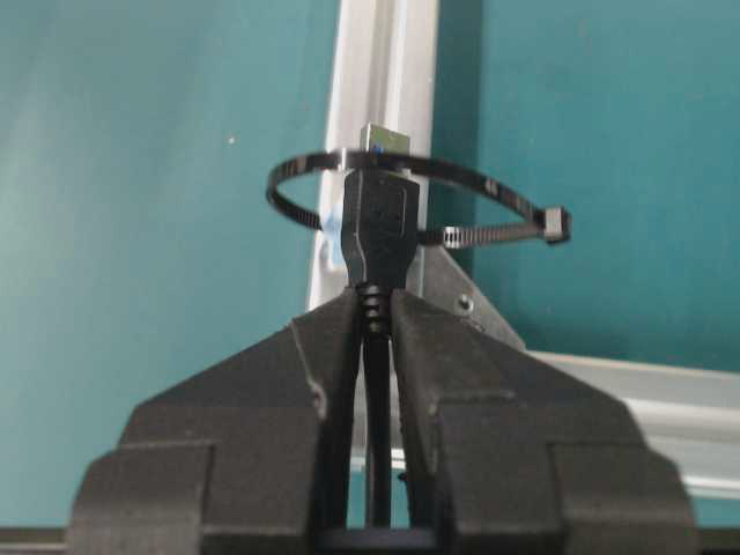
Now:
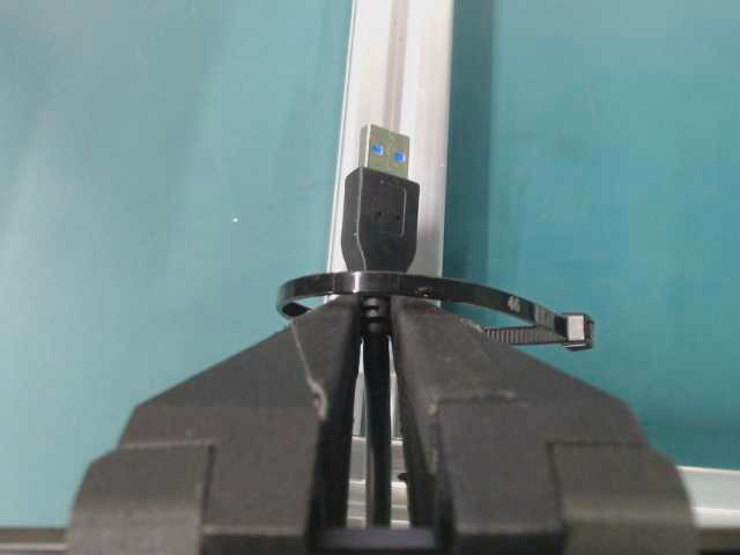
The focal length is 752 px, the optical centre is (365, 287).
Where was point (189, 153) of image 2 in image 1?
[183, 85]
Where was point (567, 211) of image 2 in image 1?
[556, 135]
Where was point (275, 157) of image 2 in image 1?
[267, 88]
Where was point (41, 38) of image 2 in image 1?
out of view
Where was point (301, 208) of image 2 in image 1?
[293, 135]
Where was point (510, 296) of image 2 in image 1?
[486, 182]
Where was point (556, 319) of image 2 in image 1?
[536, 212]
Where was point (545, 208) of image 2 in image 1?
[534, 133]
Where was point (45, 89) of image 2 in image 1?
[43, 27]
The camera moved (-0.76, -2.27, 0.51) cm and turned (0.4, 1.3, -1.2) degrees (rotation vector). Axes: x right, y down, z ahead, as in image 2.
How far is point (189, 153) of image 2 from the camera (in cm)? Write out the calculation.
In image 1: (183, 85)
Lens distortion: small
With the camera's turn undone = (183, 85) rotated by (-0.4, -1.3, 1.2) degrees = (169, 86)
Shift in y = 86 − 153 = -67 px
Pixels from centre = 86 − 287 = -201 px
Depth = (focal length × move down − pixels from centre × move ahead) / shift = (752 × (-2.27) − (-201) × 0.51) / (-67) = (-1707.04 − (-102.51)) / (-67) = -1604.53 / (-67) = 23.9 cm
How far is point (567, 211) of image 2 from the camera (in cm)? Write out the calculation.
In image 1: (556, 135)
Lens distortion: small
With the camera's turn undone = (556, 135) rotated by (-0.4, -1.3, 1.2) degrees = (541, 145)
Shift in y = 145 − 211 = -66 px
Pixels from centre = 145 − 287 = -142 px
Depth = (focal length × move down − pixels from centre × move ahead) / shift = (752 × (-2.27) − (-142) × 0.51) / (-66) = (-1707.04 − (-72.42)) / (-66) = -1634.62 / (-66) = 24.8 cm
